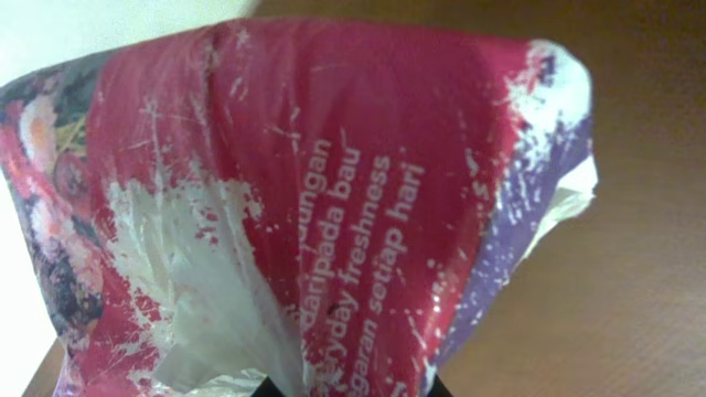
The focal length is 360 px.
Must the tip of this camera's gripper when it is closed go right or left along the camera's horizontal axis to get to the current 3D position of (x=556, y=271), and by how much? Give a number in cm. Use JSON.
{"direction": "right", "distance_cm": 12.5}

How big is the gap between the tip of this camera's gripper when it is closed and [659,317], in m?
0.20

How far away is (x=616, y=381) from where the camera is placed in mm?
202

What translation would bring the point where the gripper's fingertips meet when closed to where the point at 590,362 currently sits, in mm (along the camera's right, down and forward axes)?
(141, 61, 112)

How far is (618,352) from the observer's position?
20.2cm

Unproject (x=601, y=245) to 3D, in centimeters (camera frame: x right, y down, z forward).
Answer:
(14.7, 2.8, 20.7)

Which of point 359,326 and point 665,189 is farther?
point 665,189

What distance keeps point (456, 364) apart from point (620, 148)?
16.6 centimetres

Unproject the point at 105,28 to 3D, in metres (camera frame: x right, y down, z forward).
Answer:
(-0.223, -0.155, 0.323)

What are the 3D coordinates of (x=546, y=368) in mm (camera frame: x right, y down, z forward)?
(119, 104, 215)

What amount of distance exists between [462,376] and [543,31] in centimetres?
22.6

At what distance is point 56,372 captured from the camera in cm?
39.7

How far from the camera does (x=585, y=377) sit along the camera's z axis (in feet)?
0.68

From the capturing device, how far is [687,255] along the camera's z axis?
192 mm

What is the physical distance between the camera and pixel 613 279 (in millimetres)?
204

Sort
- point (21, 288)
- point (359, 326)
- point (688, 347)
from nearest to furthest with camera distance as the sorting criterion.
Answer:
point (359, 326) → point (688, 347) → point (21, 288)

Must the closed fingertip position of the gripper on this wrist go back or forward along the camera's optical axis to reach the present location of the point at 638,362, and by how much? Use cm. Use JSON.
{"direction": "forward", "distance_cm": 10.3}

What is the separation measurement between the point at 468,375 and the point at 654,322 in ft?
0.36

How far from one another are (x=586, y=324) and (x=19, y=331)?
51.5 centimetres

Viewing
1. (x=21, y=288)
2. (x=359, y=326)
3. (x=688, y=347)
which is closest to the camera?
(x=359, y=326)

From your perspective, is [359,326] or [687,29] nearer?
[359,326]

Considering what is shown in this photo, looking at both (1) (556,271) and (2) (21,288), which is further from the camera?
(2) (21,288)

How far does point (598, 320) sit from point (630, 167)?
90 millimetres

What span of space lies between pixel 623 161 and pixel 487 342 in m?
0.14

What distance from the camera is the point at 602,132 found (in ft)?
0.68

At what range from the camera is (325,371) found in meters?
0.06

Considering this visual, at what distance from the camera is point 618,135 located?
0.674ft
